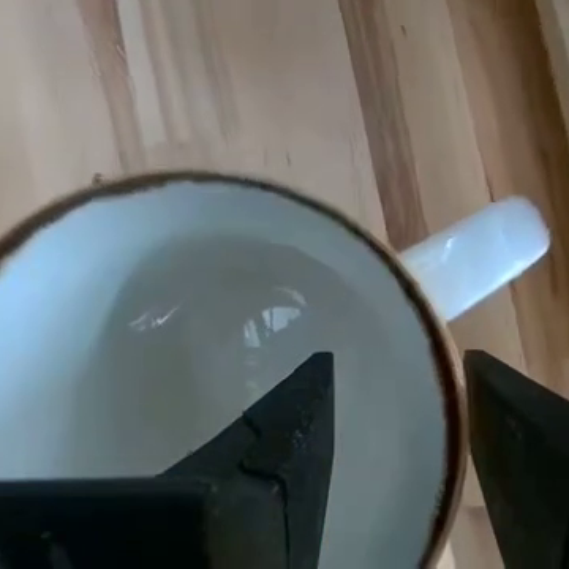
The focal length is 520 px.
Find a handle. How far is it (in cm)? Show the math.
Location: (479, 253)
Edge pixels: (460, 220), (504, 285)
Apparent size = √((504 - 460)² + (285 - 220)²) = 78 px
Actual size ≈ 1.6 cm
Distance from the camera = focal length × actual size / apparent size = 520 × 1.6 / 78 = 10.7 cm
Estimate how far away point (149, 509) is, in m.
0.035
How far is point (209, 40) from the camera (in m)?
0.206
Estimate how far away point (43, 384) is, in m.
0.100
